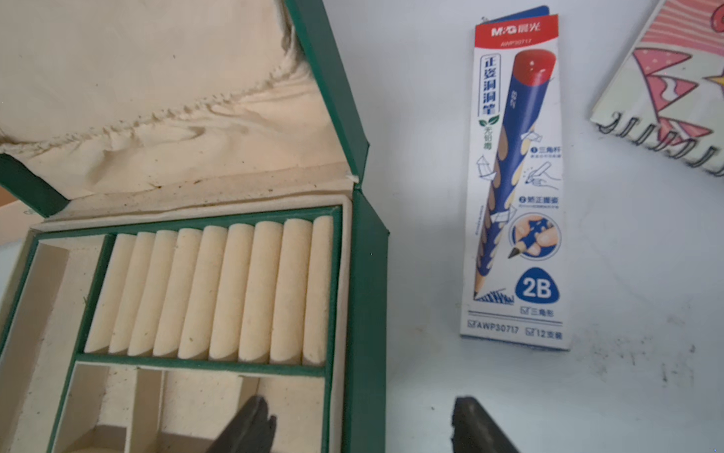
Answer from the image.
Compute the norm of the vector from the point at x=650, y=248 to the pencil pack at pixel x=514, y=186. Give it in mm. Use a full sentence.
The actual distance between the point at x=650, y=248 and the pencil pack at pixel x=514, y=186 is close to 68 mm.
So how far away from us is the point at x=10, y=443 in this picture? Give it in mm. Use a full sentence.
The point at x=10, y=443 lies at roughly 181 mm from the camera.
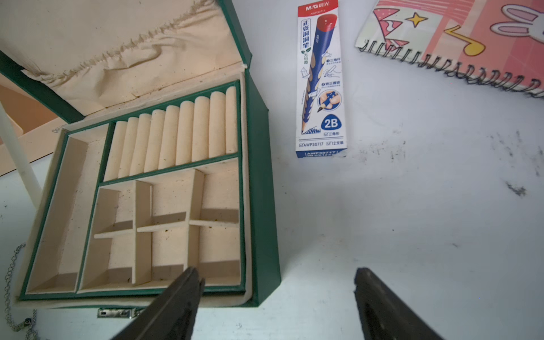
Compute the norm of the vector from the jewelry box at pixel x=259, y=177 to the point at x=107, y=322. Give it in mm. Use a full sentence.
The actual distance between the jewelry box at pixel x=259, y=177 and the point at x=107, y=322 is close to 228 mm.
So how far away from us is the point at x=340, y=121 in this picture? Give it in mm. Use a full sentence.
The point at x=340, y=121 lies at roughly 182 mm from the camera.
